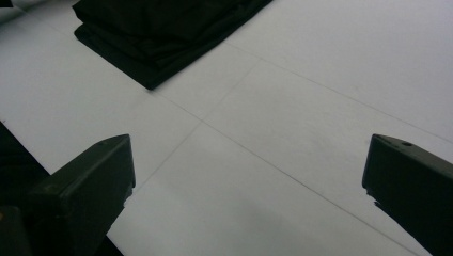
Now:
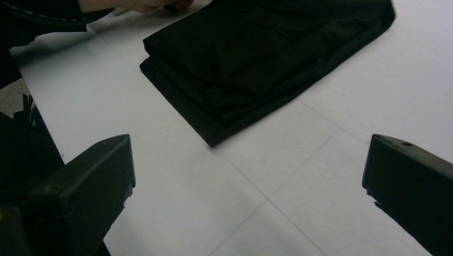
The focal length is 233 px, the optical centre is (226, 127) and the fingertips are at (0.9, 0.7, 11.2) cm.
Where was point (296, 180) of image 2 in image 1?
[225, 103]
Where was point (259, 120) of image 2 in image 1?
[191, 63]
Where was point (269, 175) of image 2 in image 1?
[203, 103]
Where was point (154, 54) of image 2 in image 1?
[87, 21]
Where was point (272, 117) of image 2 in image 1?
[203, 59]
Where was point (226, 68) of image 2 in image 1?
[157, 23]
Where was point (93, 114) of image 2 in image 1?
[32, 82]
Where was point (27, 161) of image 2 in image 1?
out of view
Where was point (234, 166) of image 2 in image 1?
[171, 102]
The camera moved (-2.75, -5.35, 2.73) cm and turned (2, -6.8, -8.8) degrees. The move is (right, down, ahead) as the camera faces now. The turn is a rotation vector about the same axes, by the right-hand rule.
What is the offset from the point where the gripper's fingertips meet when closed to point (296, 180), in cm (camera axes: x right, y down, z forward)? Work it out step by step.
In image 1: (225, 103)
Lens distortion: small
With the camera's turn undone = (225, 103) rotated by (-2, 6.8, 8.8) degrees = (256, 113)
Parallax in y = 113 - 180 = -67 px
Pixels from centre = 113 - 127 = -14 px
Depth = (focal length · move down - pixels from centre · move ahead) / parallax = (233 · (-5.35) - (-14) · 2.73) / (-67) = (-1246.55 - (-38.22)) / (-67) = -1208.33 / (-67) = 18.0 cm
Right of the camera = (x - centre x) · depth / focal length = (296 - 226) · 18.0 / 233 = 5.4 cm
Down from the camera = (y - centre y) · depth / focal length = (180 - 127) · 18.0 / 233 = 4.1 cm
Offset = (right, down, depth) - fingertips = (5.4, 4.1, 18.0) - (0.9, 0.7, 11.2) = (4.5, 3.4, 6.8) cm
Between the fingers? no
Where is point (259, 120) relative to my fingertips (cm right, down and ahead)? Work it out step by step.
In image 1: (191, 63)
Lens distortion: small
With the camera's turn undone = (191, 63) rotated by (-2, 6.8, 8.8) degrees = (228, 70)
Parallax in y = 70 - 120 = -50 px
Pixels from centre = 70 - 127 = -57 px
Depth = (focal length · move down - pixels from centre · move ahead) / parallax = (233 · (-5.35) - (-57) · 2.73) / (-50) = (-1246.55 - (-155.61)) / (-50) = -1090.94 / (-50) = 21.8 cm
Right of the camera = (x - centre x) · depth / focal length = (259 - 226) · 21.8 / 233 = 3.1 cm
Down from the camera = (y - centre y) · depth / focal length = (120 - 127) · 21.8 / 233 = -0.7 cm
Offset = (right, down, depth) - fingertips = (3.1, -0.7, 21.8) - (0.9, 0.7, 11.2) = (2.2, -1.4, 10.6) cm
Between the fingers? no
